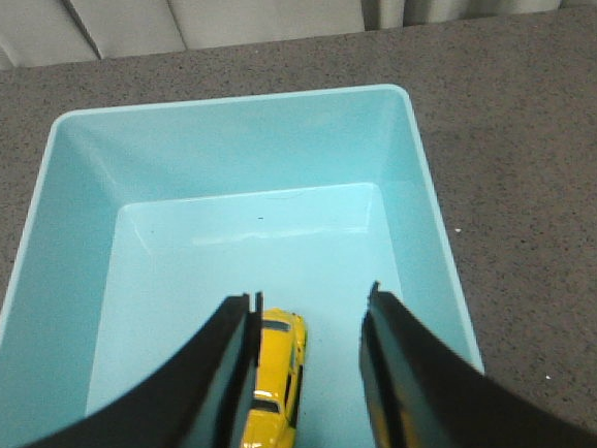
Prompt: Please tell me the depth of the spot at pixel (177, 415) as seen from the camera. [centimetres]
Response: 7.0 centimetres

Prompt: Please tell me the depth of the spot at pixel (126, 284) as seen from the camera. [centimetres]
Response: 38.5 centimetres

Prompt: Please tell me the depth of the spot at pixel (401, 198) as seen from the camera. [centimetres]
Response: 36.7 centimetres

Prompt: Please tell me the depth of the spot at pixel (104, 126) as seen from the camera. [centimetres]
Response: 35.0 centimetres

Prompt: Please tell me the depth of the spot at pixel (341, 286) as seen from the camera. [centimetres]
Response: 37.7 centimetres

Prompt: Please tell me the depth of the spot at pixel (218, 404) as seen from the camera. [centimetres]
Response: 8.4 centimetres

